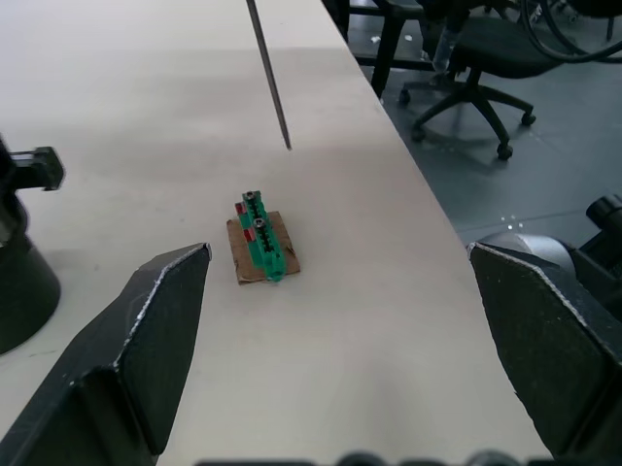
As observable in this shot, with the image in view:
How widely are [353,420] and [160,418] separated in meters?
0.081

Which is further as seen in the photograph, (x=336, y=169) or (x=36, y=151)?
(x=336, y=169)

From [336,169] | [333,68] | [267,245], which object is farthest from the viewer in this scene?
[333,68]

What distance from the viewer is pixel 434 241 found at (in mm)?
190

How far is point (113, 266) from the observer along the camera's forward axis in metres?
0.175

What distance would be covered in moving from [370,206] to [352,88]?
140 millimetres

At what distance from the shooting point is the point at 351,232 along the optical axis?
0.192m

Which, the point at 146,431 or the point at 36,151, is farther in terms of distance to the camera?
the point at 36,151

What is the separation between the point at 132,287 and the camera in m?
0.071

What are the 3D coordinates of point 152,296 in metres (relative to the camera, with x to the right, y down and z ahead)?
(-0.029, 0.012, 0.068)

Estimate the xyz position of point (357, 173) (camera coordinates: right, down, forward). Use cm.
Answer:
(2.8, -3.5, 22.7)

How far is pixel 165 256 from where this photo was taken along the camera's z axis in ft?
0.282

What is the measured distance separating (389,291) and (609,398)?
110mm

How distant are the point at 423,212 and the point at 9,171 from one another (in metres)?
0.180

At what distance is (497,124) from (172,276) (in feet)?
4.990

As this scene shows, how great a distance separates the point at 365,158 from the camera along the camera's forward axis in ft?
0.780

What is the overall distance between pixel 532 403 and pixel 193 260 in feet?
0.249

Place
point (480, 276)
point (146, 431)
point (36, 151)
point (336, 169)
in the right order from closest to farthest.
point (146, 431) → point (480, 276) → point (36, 151) → point (336, 169)

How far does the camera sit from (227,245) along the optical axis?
0.186m

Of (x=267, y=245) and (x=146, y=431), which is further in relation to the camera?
(x=267, y=245)

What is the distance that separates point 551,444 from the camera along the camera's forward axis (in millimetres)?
67

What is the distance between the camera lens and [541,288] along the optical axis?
7.2cm

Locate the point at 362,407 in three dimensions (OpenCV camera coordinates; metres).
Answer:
(0.018, 0.061, 0.132)
